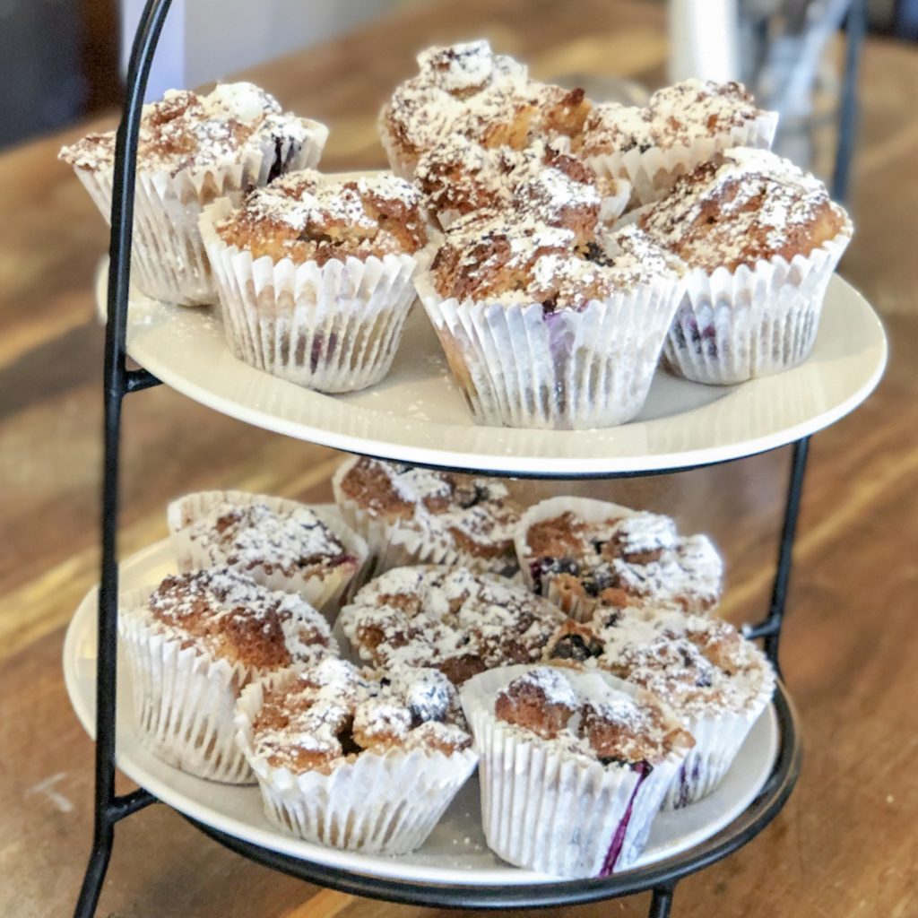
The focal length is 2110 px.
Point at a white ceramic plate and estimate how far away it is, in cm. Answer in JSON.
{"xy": [449, 425], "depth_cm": 58.3}
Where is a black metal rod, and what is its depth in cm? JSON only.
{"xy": [786, 552], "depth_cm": 75.0}
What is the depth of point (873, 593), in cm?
89.8
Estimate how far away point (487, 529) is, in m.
0.748
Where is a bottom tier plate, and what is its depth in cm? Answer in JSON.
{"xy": [454, 827], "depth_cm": 63.9}
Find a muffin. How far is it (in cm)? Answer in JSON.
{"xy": [194, 177], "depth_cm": 62.0}
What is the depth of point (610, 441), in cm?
57.4
